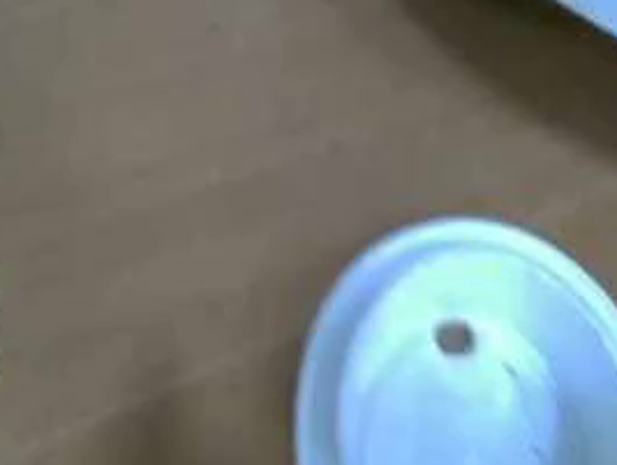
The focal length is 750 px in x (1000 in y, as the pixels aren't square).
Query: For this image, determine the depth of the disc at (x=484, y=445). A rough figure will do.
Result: 8 in
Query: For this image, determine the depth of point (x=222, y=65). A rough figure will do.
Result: 11 in
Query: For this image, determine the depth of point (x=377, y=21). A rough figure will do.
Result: 11 in
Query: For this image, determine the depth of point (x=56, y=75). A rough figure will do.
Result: 11 in
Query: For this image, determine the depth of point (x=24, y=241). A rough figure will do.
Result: 10 in
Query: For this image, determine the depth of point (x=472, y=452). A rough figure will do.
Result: 8 in
